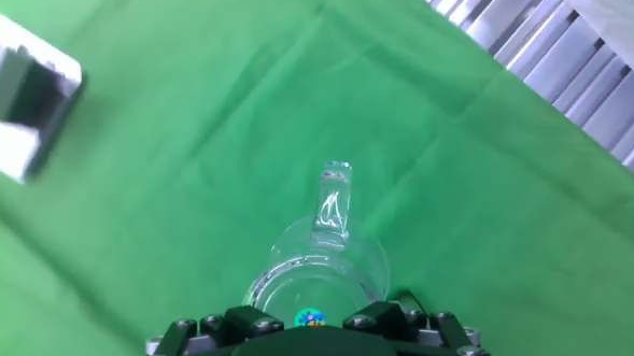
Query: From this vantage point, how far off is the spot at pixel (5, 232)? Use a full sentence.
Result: In this image, the depth of the spot at pixel (5, 232) is roughly 37.2 cm.
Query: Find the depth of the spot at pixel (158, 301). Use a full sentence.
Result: Seen from the camera, the spot at pixel (158, 301) lies at a depth of 36.2 cm.
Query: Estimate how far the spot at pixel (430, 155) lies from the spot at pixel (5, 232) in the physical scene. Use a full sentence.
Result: The actual distance between the spot at pixel (5, 232) and the spot at pixel (430, 155) is close to 32.4 cm.
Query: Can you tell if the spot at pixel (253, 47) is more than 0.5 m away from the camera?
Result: No
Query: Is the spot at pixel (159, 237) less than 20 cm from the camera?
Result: No
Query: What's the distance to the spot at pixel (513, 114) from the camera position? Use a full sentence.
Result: The z-distance from the camera to the spot at pixel (513, 114) is 35.6 cm.
